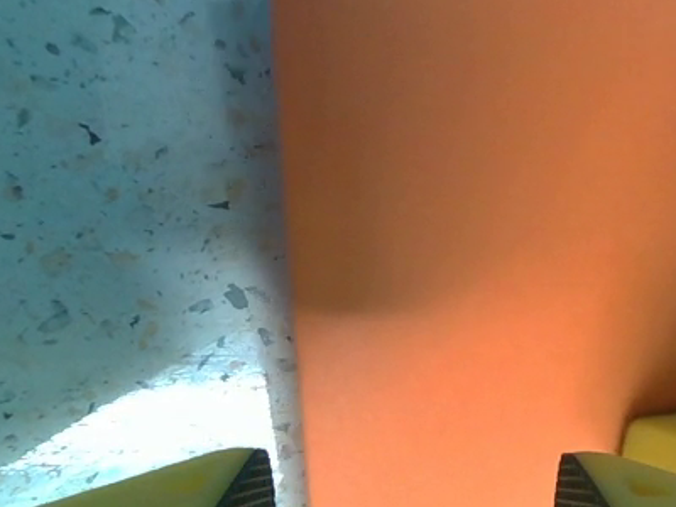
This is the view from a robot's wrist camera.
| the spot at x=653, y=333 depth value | 5.8 inches |
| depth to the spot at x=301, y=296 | 4.6 inches |
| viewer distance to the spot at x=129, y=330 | 4.2 inches |
